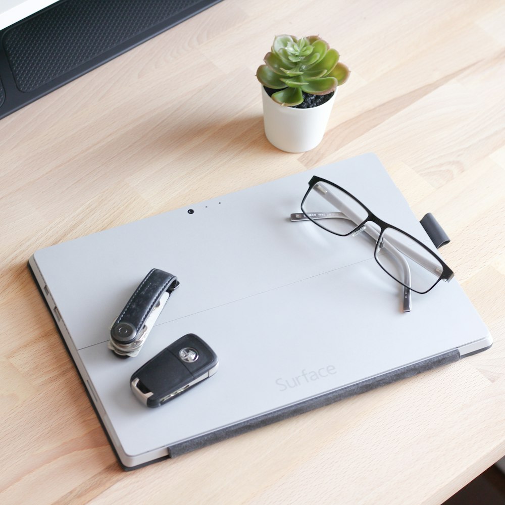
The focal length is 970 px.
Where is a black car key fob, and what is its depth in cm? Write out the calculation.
Position in the image: (174, 370)
Opposite edges: (135, 395), (210, 348)
Size in pixels = sqrt((210 - 135)^2 + (395 - 348)^2) = 89 px
True size: about 6.4 cm
Distance = focal length * true size / size in pixels = 970 * 6.4 / 89 = 69.8 cm
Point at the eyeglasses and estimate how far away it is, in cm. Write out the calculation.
Position in the image: (384, 233)
Opposite edges: (308, 191), (449, 280)
Size in pixels = sqrt((449 - 308)^2 + (280 - 191)^2) = 167 px
True size: about 13.4 cm
Distance = focal length * true size / size in pixels = 970 * 13.4 / 167 = 77.8 cm
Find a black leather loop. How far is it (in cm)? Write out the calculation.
Position in the image: (142, 305)
Opposite edges: (115, 341), (167, 272)
Size in pixels = sqrt((167 - 115)^2 + (341 - 272)^2) = 86 px
True size: about 6.3 cm
Distance = focal length * true size / size in pixels = 970 * 6.3 / 86 = 71.1 cm
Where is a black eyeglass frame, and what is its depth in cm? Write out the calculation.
Position in the image: (383, 228)
Opposite edges: (309, 187), (450, 280)
Size in pixels = sqrt((450 - 309)^2 + (280 - 187)^2) = 169 px
True size: about 13.4 cm
Distance = focal length * true size / size in pixels = 970 * 13.4 / 169 = 76.9 cm
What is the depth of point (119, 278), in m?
0.750
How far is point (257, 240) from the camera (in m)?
0.779
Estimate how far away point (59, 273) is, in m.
0.752
